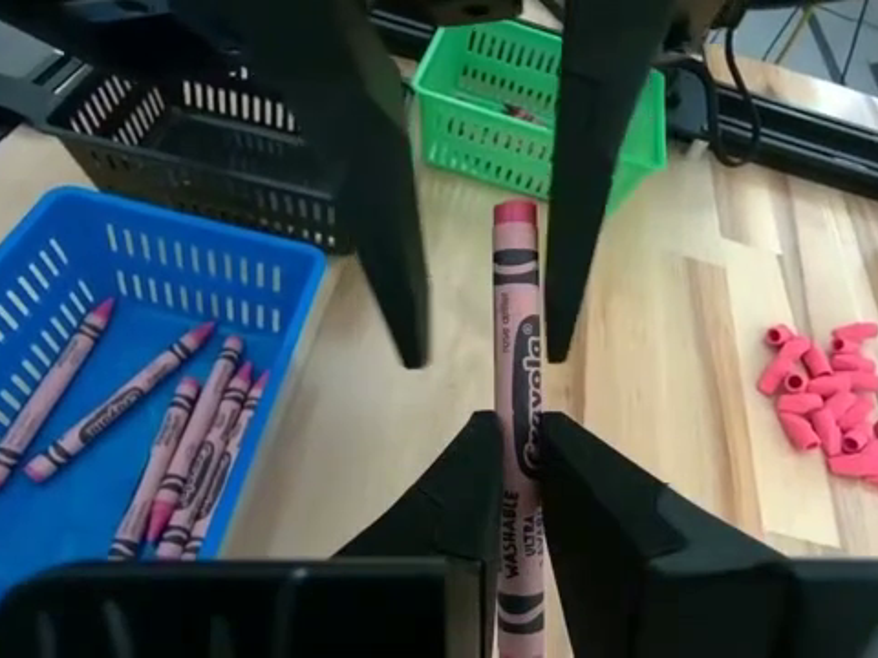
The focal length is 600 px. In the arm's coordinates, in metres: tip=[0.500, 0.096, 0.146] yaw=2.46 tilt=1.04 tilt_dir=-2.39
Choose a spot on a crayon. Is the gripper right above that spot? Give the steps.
Crayon: pixel (518, 395)
Going straight down, the gripper lands at: (529, 433)
Offset right in the picture ≈ -0.004 m
Offset up in the picture ≈ 0.002 m
Picture right, in the arm's axes = (cos(yaw), sin(yaw)) = (cos(2.46), sin(2.46)) = (-0.777, 0.630)
Picture up, in the arm's axes = (-sin(yaw), cos(yaw)) = (-0.630, -0.777)
Move = offset right * picture right + offset up * picture up = -0.004 * (-0.777, 0.630) + 0.002 * (-0.630, -0.777) = (0.002, -0.004) m
Goal = tip + move = (0.500, 0.096) + (0.002, -0.004) = (0.502, 0.092) m
Length of the move = sqrt(0.002^2 + (-0.004)^2) = 0.004 m
Lined up (within 0.02 m)? 0.004 < 0.02, so yes
